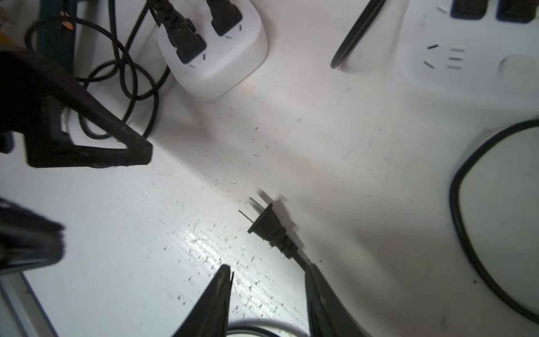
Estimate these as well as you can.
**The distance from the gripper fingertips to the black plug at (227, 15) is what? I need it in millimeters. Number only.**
191

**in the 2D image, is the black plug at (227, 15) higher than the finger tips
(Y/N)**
Y

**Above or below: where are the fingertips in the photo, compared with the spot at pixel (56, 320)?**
above

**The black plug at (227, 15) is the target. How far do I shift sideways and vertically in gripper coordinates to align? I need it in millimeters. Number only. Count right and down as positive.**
-37, -124

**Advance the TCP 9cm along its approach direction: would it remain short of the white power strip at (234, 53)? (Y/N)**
Y

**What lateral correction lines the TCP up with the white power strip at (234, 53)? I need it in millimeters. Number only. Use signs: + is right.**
-32

